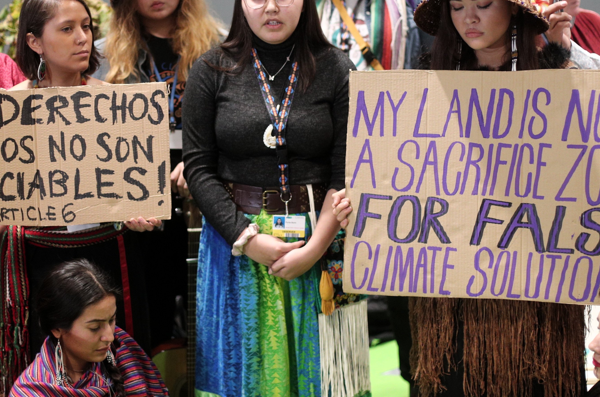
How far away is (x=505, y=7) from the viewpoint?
203 cm

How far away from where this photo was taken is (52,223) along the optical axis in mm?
2255

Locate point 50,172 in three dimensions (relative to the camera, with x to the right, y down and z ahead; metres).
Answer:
(-0.77, -0.08, 2.25)

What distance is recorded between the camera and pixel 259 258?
224cm

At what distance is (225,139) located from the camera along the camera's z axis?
2275 mm

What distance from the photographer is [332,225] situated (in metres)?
2.22

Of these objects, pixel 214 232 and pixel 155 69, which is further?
pixel 155 69

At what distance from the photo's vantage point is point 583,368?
2.16 metres

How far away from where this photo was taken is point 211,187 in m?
2.29

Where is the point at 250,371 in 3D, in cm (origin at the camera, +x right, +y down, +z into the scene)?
(-16, 54, 231)

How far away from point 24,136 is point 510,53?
1.48 m

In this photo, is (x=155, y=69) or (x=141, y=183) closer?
(x=141, y=183)

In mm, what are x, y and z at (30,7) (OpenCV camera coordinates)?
(-868, -616, 2314)

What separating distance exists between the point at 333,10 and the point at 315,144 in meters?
1.27

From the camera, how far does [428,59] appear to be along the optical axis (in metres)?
2.21

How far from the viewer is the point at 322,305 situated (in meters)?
2.30

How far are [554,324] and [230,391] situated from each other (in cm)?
101

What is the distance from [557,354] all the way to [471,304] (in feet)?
0.87

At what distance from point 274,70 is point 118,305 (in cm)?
96

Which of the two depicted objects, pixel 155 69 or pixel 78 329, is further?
pixel 155 69

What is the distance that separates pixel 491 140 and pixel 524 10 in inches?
14.4
